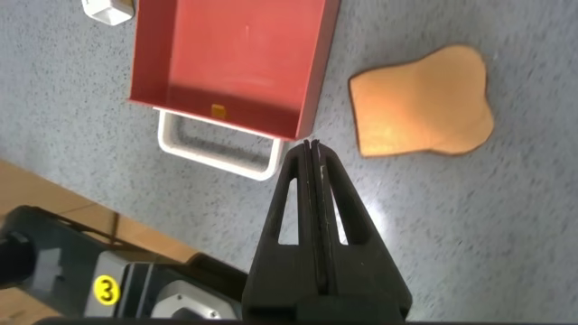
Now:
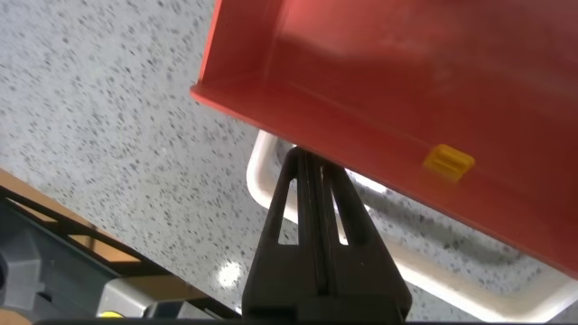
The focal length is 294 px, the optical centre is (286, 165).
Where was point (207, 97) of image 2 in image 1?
[133, 99]
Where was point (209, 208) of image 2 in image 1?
[151, 171]
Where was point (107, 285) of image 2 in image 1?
[99, 256]
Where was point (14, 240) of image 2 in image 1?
[45, 236]
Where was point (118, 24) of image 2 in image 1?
[108, 90]
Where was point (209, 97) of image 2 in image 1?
[133, 99]
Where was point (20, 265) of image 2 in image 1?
[46, 253]
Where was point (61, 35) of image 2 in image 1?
[84, 99]
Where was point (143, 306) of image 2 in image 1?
[122, 266]
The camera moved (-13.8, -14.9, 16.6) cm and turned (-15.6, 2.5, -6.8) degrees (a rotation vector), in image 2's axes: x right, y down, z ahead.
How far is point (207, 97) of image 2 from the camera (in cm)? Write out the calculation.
Match in image 1: (133, 99)
Lens distortion: small
With the camera's turn undone = (133, 99) rotated by (15.6, -2.5, 6.8) degrees = (112, -18)
Parallax in y = -18 - 97 = -115 px
Pixels from centre = -18 - 165 = -183 px
Depth = (focal length * move down - pixels from centre * move ahead) / parallax = (294 * (-14.9) - (-183) * 16.6) / (-115) = (-4380.6 - (-3037.8)) / (-115) = -1342.8 / (-115) = 11.7 cm
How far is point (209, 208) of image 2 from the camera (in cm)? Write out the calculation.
Match in image 1: (151, 171)
Lens distortion: small
With the camera's turn undone = (151, 171) rotated by (15.6, -2.5, 6.8) degrees = (134, 71)
Parallax in y = 71 - 208 = -137 px
Pixels from centre = 71 - 165 = -94 px
Depth = (focal length * move down - pixels from centre * move ahead) / parallax = (294 * (-14.9) - (-94) * 16.6) / (-137) = (-4380.6 - (-1560.4)) / (-137) = -2820.2 / (-137) = 20.6 cm
